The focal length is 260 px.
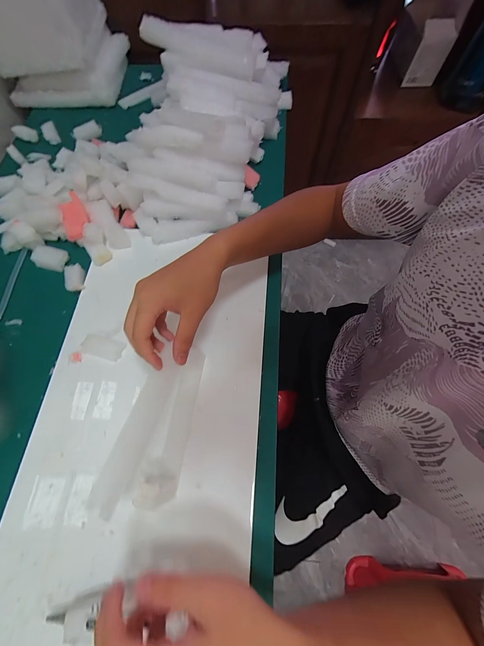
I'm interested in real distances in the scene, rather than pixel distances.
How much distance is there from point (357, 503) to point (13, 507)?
1.605 ft

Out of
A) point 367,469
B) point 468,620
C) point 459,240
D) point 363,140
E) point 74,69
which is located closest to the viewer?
point 459,240

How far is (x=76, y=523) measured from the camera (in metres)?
0.312

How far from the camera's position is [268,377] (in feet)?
1.240

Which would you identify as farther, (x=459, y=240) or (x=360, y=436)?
(x=360, y=436)

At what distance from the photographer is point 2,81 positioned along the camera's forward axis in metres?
0.542

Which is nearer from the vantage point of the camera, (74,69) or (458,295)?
(458,295)

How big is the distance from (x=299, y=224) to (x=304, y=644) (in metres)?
0.408

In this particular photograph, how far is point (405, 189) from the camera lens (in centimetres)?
27.2

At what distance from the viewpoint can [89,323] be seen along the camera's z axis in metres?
0.406

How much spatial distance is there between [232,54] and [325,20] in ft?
1.180

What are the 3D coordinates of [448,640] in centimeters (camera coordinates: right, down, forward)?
(18.3, 28.1, 23.3)

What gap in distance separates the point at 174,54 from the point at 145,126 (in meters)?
0.134

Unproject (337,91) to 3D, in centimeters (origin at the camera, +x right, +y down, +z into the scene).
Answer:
(27.7, -66.9, 76.0)

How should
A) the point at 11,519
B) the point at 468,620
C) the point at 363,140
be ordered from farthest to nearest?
the point at 363,140, the point at 11,519, the point at 468,620

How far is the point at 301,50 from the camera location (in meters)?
0.635

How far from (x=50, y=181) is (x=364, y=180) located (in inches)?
20.84

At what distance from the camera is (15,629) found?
0.901ft

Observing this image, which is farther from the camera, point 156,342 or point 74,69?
point 74,69

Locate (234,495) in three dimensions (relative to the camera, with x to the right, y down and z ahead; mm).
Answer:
(-9, 211, 320)

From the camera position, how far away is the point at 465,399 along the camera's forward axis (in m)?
0.214

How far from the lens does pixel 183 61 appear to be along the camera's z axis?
0.444m

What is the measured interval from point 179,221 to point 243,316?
0.656ft
